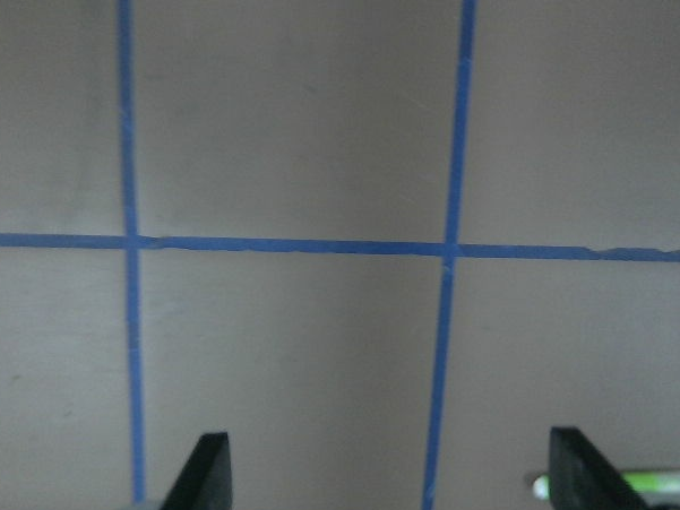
What is the depth value of pixel column 244, row 223 (millimetres)? Return JSON. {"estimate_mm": 387}
From this vantage point, how far off is pixel column 531, row 441 (millimetres)? Return JSON. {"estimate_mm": 424}
pixel column 214, row 468 further from lens than pixel column 653, row 396
Return JSON. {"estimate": false}
Report the depth value at pixel column 6, row 360. In millimetres, please. Return JSON. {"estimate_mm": 405}
